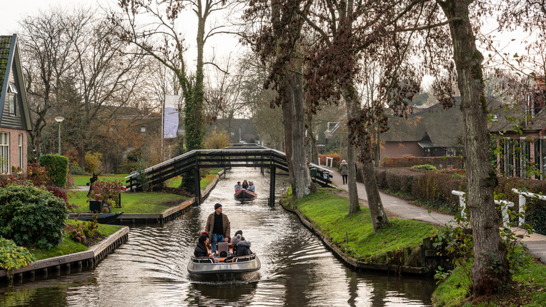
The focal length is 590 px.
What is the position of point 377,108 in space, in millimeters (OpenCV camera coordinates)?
(1836, -783, 10413)

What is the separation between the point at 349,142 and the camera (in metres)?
18.4

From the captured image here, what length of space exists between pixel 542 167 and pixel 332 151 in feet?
164

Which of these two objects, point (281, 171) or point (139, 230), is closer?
point (139, 230)

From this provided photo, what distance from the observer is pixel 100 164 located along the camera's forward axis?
53.9 m

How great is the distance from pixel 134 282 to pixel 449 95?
9.52 m

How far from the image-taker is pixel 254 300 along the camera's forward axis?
14089 millimetres

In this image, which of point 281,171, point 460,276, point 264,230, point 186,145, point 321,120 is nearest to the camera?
point 460,276

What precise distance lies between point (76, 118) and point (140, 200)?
21256 mm

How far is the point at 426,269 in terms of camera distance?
50.9 feet

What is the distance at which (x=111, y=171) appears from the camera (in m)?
57.1

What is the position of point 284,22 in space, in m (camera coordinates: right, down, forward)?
(0.18, -2.17, 9.82)

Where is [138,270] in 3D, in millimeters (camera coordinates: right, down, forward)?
(-3976, 3470, 17470)

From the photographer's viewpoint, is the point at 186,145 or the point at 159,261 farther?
the point at 186,145

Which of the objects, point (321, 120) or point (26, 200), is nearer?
point (26, 200)

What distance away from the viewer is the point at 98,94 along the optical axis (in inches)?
2077

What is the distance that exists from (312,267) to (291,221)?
1078cm

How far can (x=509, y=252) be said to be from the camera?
1023 centimetres

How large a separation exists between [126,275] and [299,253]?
6.04 m

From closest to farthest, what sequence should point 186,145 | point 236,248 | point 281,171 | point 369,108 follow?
point 369,108 → point 236,248 → point 186,145 → point 281,171

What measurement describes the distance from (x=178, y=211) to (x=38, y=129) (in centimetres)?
1884

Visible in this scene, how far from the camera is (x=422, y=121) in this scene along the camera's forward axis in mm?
62493

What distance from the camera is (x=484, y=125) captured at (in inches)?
403
